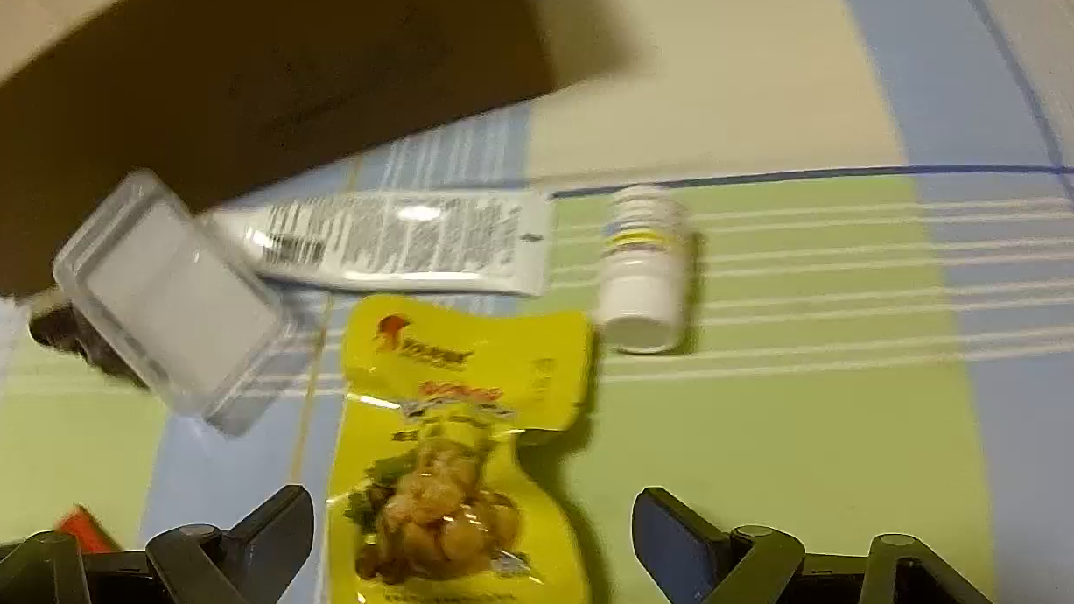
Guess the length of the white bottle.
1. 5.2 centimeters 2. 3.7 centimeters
1. 5.2 centimeters
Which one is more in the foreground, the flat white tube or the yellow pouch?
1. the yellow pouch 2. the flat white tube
1. the yellow pouch
